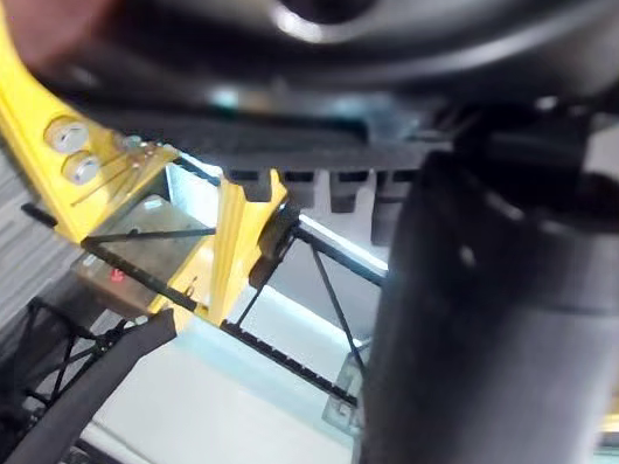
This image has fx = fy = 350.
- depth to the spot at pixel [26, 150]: 852 millimeters
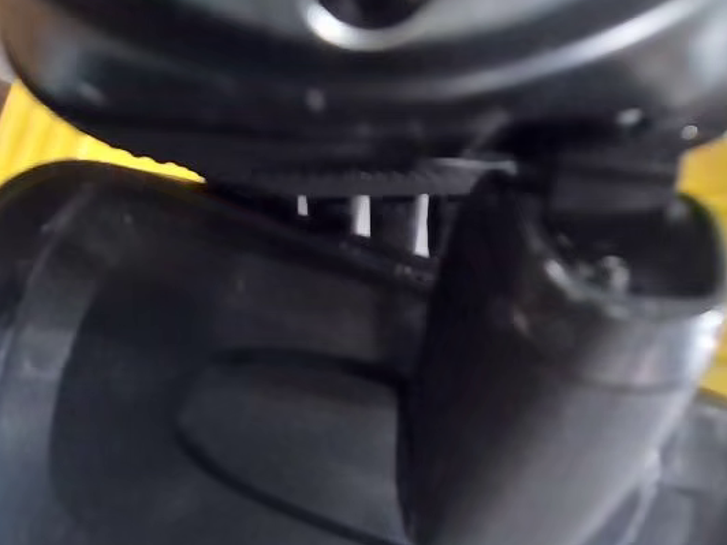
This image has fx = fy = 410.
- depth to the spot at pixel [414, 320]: 77 millimeters
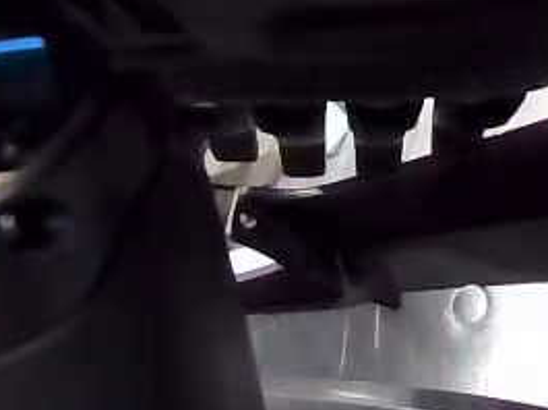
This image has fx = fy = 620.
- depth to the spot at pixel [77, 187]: 51 millimeters
